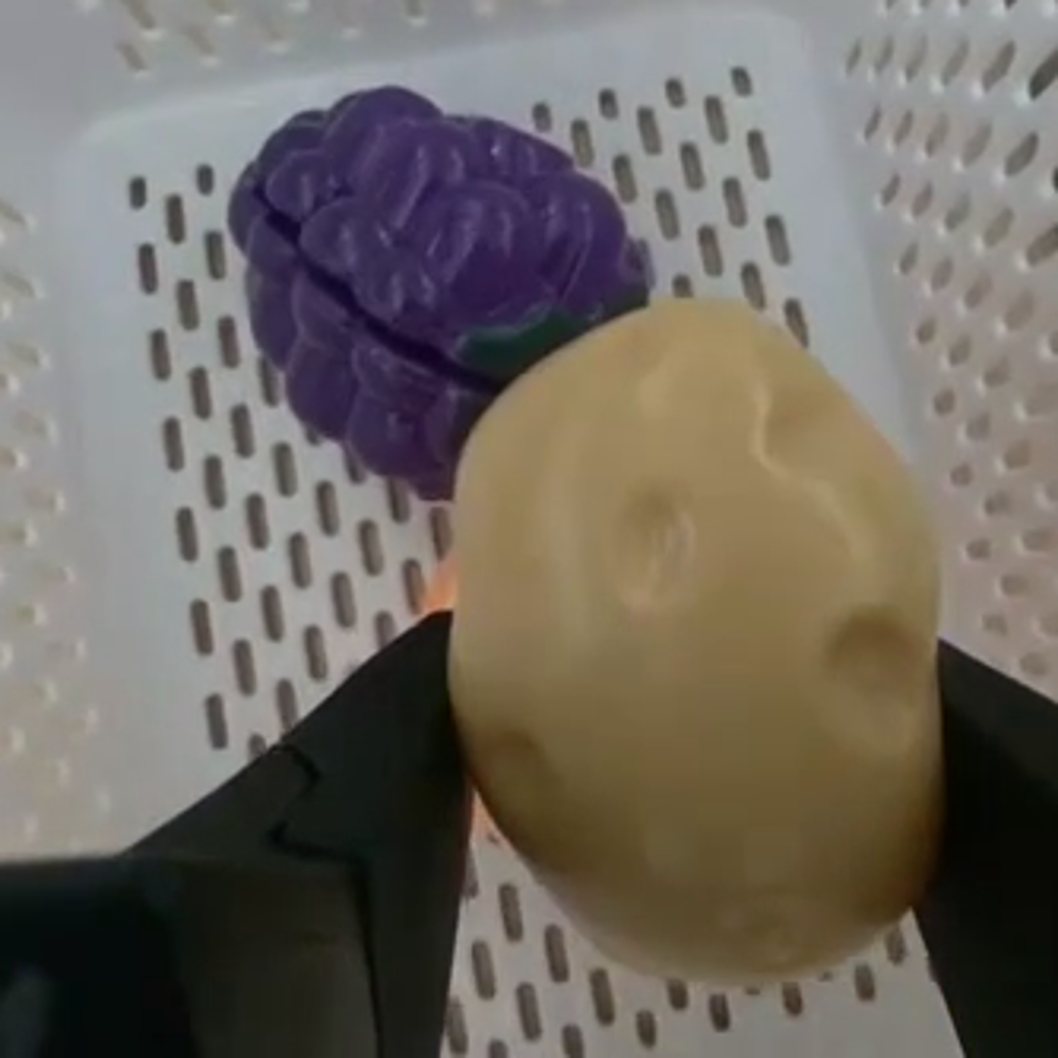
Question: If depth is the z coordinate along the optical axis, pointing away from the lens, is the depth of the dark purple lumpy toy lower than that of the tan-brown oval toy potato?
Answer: No

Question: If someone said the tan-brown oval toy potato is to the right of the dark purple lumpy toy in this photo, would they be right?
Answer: Yes

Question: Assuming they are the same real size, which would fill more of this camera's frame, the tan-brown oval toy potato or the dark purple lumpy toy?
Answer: The tan-brown oval toy potato

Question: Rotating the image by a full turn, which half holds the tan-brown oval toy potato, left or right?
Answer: Right

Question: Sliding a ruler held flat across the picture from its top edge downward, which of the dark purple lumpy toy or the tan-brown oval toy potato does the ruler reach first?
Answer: The dark purple lumpy toy

